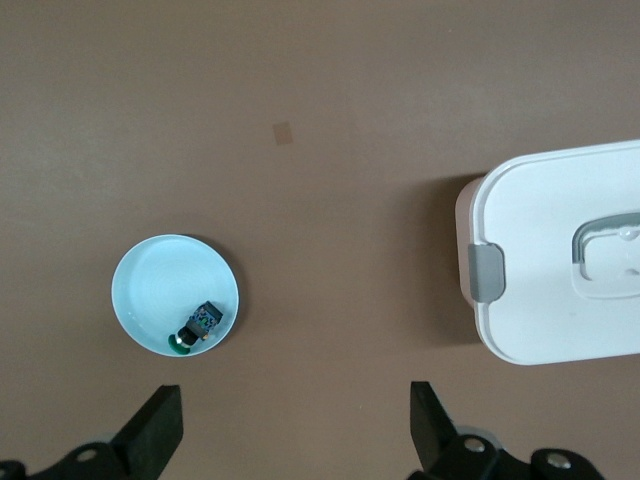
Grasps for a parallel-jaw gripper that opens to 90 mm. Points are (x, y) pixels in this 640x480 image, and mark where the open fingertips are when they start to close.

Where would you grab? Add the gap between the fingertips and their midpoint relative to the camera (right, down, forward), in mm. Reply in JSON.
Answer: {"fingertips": [[189, 306], [223, 346]], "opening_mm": 78, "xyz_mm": [-175, 124, 581]}

